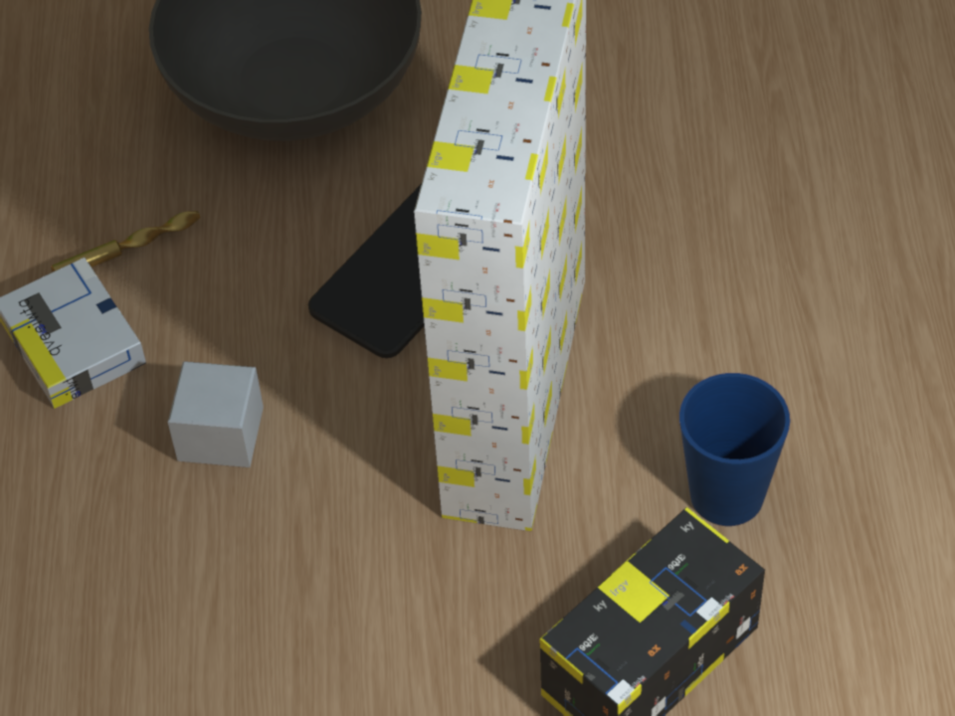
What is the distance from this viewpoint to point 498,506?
4.839ft

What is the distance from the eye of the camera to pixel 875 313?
5.201ft

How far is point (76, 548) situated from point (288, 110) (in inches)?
15.43

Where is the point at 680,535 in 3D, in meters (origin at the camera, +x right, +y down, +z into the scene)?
(0.124, 0.108, 1.402)

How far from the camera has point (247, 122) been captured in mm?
1628

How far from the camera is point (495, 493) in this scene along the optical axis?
4.800 feet

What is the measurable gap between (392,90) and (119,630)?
0.45 meters

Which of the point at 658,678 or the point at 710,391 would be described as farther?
the point at 710,391

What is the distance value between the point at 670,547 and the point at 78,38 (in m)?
0.67

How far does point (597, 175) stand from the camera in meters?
1.67

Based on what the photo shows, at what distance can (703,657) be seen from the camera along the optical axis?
55.11 inches

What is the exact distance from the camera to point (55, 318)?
157.6 centimetres

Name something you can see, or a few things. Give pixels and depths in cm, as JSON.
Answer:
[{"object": "box", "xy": [70, 332], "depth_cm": 156.9}]

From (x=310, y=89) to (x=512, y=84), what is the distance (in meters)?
0.45

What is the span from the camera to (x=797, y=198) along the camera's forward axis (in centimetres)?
164.8

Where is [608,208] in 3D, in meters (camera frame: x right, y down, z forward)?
(0.094, -0.107, 1.649)

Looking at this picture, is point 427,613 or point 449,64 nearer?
point 427,613
